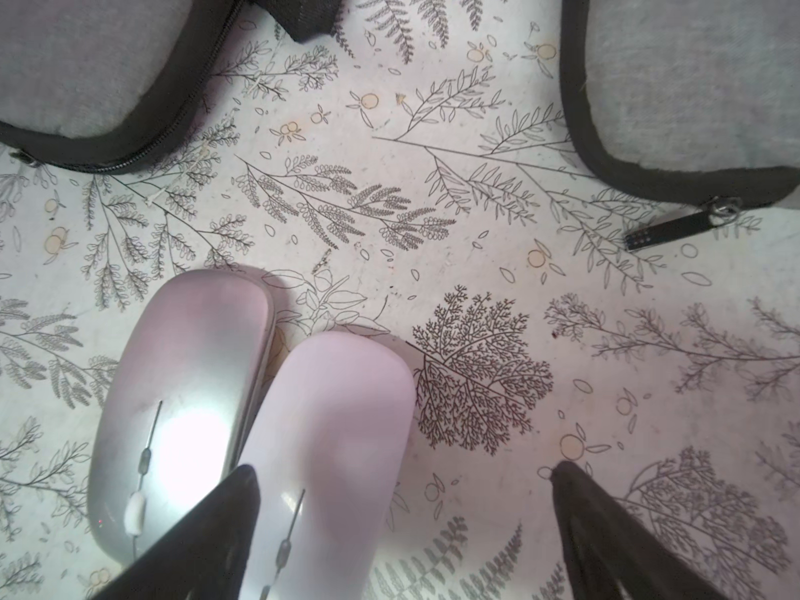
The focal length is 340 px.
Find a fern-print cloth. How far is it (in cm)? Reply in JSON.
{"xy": [375, 169], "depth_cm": 16.3}
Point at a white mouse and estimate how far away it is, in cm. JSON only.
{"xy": [325, 446], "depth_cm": 12.1}
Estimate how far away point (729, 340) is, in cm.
13.6
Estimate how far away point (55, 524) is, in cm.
14.7
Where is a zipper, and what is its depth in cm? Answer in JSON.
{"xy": [721, 209], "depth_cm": 12.5}
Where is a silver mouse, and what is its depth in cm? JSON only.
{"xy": [181, 405], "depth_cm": 13.0}
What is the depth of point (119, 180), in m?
0.18
